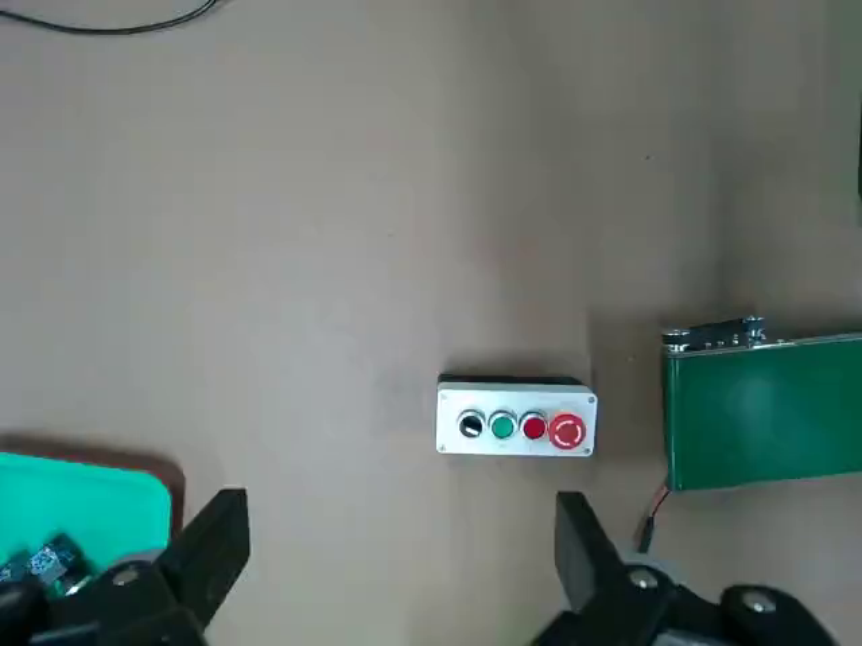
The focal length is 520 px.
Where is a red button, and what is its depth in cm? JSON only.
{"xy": [567, 427], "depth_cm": 54.0}
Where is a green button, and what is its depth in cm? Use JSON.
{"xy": [504, 424], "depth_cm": 54.9}
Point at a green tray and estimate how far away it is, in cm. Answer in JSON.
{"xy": [112, 510], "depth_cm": 62.4}
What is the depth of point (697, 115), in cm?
57.5
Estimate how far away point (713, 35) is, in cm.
56.3
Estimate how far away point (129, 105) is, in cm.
56.9
